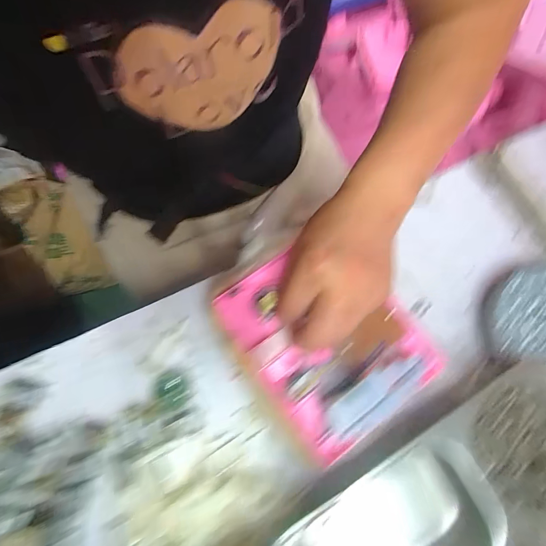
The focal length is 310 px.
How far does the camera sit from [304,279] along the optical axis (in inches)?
8.33

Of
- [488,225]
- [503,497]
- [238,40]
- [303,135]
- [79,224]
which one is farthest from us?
[79,224]

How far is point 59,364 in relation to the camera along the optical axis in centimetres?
28.1

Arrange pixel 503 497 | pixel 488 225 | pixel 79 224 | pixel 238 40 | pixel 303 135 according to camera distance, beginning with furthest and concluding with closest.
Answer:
pixel 79 224 > pixel 303 135 > pixel 488 225 > pixel 503 497 > pixel 238 40

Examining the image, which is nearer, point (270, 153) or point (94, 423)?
point (94, 423)

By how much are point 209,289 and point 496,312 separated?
0.29 meters

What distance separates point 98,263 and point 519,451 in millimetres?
1003

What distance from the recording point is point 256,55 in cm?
19.6

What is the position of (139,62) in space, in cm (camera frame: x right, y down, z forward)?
(-7.6, -12.1, 17.6)

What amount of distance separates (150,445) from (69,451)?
67 mm

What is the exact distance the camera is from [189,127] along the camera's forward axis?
23.1 cm

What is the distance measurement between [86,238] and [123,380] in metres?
0.76

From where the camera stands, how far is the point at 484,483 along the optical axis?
0.825 ft

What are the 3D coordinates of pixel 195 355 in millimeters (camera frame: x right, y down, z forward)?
(-73, 79, 292)

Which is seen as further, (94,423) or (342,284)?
(94,423)

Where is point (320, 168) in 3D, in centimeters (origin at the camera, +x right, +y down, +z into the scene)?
(6.8, -14.8, 43.7)

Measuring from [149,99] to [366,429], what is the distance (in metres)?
0.28

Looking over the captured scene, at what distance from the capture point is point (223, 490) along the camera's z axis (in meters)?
0.26

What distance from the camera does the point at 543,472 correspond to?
0.25 m

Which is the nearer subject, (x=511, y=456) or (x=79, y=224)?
(x=511, y=456)

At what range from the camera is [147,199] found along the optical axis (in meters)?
0.35

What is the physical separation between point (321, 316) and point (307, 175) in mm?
271

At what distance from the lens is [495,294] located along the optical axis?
322mm
